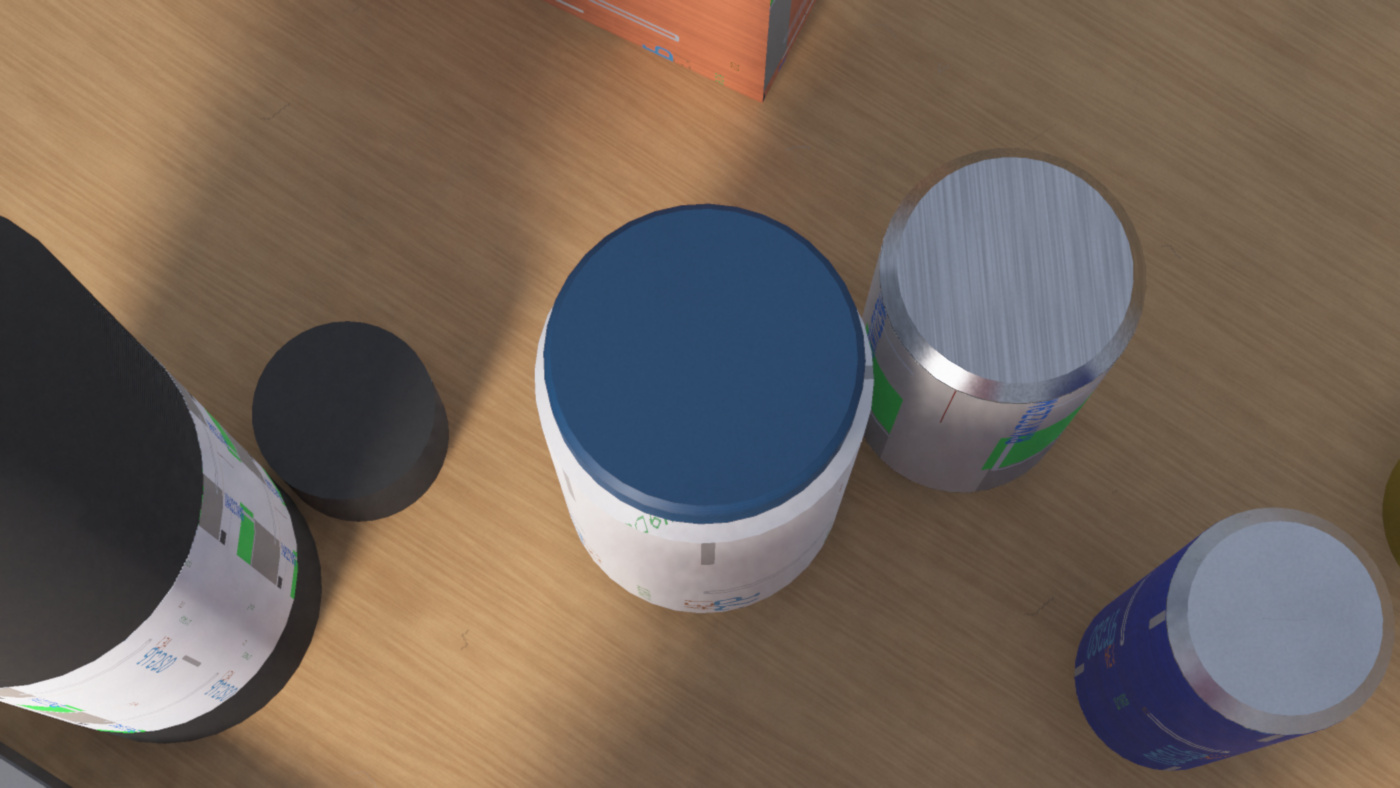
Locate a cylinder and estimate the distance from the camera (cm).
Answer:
(351, 421), 60.5 cm

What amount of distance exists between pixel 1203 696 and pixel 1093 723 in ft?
0.392

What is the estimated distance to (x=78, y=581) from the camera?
0.419m

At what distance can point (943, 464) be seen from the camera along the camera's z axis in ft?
1.963

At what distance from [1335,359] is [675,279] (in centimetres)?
24.6

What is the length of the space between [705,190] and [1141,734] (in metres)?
0.212

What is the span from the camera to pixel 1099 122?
664 mm

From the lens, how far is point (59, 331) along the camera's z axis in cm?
39.7

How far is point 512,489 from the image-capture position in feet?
2.089

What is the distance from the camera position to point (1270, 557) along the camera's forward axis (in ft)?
1.629

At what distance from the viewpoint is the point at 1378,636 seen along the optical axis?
49.2 centimetres

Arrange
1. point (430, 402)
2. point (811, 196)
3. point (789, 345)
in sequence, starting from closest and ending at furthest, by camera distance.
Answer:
point (789, 345), point (430, 402), point (811, 196)

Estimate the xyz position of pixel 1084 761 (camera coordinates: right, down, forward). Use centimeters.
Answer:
(11.1, 10.6, 61.8)

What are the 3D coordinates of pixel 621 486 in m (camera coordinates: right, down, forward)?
(-0.018, 0.021, 0.489)

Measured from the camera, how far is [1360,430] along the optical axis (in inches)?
25.24

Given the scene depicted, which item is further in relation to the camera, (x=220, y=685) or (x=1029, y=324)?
(x=220, y=685)

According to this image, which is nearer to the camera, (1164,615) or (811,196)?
(1164,615)

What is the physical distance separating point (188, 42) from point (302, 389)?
13.4 cm
